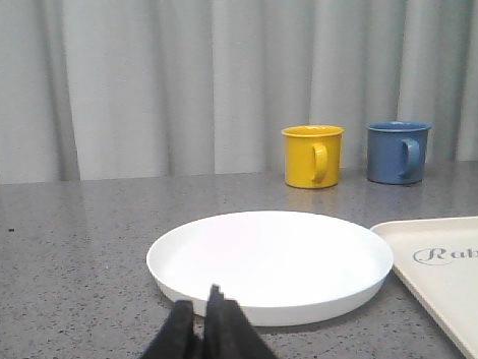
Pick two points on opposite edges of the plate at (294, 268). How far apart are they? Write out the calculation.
Real size ≈ 17.2 cm
Edges: (148, 268), (390, 268)
Apparent size = 390 − 148 = 242 px
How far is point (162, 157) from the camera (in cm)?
72.0
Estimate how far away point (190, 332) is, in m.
0.108
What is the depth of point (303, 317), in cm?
30.8
